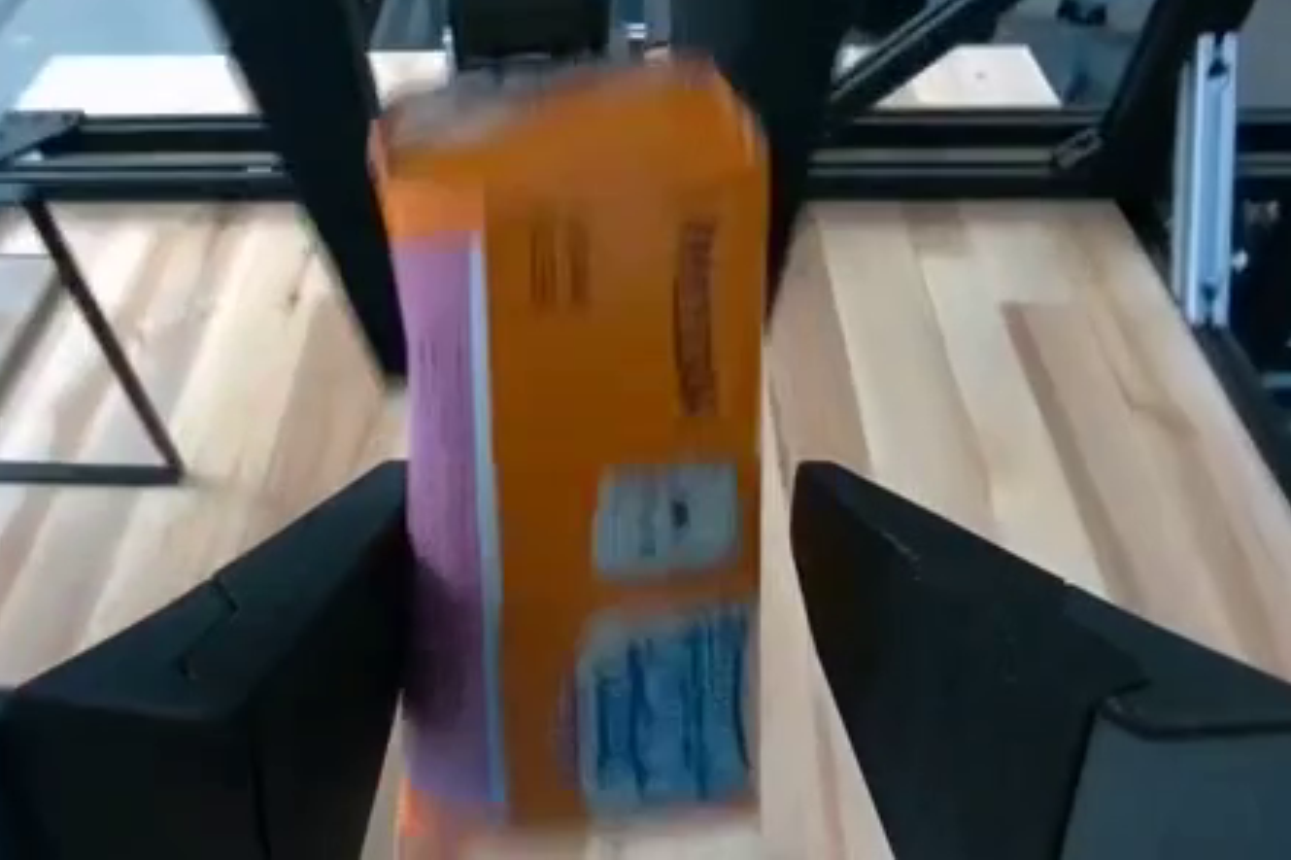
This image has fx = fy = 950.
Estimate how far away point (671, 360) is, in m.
0.080
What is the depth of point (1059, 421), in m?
0.469
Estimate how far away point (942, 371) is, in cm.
49.6
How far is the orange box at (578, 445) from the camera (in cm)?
8.3
